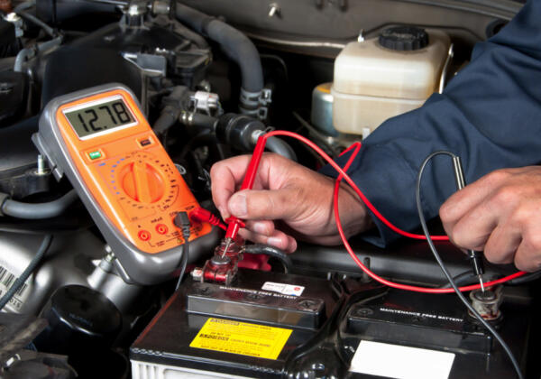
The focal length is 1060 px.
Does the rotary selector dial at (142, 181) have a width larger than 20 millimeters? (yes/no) yes
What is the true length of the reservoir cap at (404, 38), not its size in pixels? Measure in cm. 5.5
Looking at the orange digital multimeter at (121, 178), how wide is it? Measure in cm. 8.8
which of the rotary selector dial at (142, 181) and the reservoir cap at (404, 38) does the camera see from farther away reservoir cap
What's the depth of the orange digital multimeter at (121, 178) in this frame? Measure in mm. 969
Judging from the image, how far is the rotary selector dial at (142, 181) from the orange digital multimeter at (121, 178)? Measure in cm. 2.0
